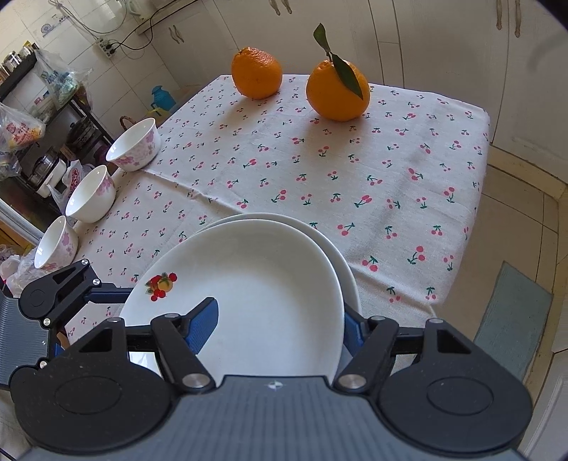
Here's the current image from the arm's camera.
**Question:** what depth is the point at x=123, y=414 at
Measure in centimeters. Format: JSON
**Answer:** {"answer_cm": 4.1}

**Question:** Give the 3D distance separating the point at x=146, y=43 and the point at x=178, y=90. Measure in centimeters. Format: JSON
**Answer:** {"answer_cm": 48.7}

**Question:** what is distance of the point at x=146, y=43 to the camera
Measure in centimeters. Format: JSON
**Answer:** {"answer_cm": 131.9}

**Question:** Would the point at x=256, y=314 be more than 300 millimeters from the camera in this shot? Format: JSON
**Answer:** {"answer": false}

